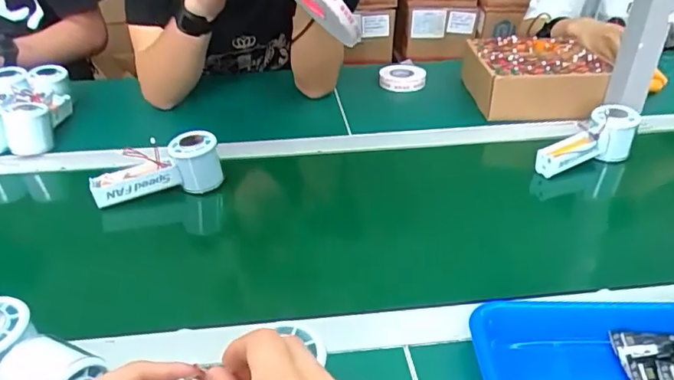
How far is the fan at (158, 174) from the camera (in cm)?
65.0
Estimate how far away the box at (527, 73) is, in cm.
86.2
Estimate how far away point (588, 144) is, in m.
0.691
